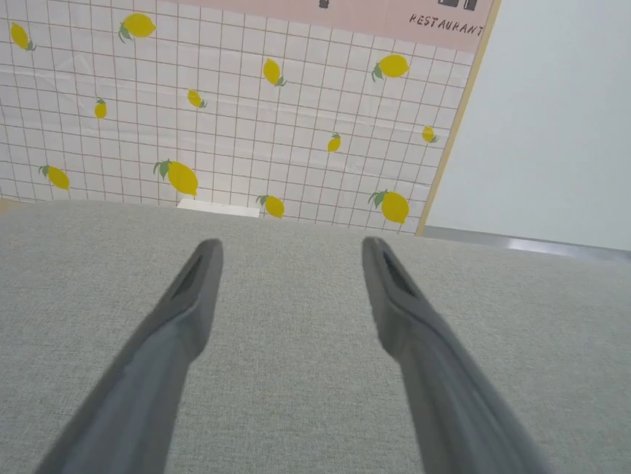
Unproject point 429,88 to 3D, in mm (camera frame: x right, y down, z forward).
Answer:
(276, -366, 897)

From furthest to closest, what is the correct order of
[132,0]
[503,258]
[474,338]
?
[132,0] > [503,258] > [474,338]

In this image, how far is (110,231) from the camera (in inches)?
15.36

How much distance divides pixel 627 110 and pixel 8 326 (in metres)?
1.562

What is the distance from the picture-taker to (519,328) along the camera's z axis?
35.9 centimetres

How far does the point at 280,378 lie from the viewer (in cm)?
25.5

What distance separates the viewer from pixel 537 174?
1.230 meters

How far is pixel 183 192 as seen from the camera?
973 mm

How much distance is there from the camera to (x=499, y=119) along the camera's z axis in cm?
112.5

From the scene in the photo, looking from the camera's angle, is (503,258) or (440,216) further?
(440,216)

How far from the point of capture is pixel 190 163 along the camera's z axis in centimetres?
93.6

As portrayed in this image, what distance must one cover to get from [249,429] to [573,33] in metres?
1.296

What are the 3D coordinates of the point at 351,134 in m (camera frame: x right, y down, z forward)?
(0.090, -0.267, 0.935)

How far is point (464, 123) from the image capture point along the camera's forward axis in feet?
3.675

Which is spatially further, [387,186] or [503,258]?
[387,186]

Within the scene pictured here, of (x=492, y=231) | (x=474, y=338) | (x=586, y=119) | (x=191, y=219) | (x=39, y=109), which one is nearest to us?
(x=474, y=338)

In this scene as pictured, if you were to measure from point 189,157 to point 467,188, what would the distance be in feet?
2.917

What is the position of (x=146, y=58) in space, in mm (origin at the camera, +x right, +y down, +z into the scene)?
(-401, -425, 798)

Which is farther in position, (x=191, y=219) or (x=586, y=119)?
(x=586, y=119)

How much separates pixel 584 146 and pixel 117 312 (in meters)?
1.411

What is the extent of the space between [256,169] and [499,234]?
0.908 meters

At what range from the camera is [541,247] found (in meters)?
1.361

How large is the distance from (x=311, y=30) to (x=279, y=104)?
182mm
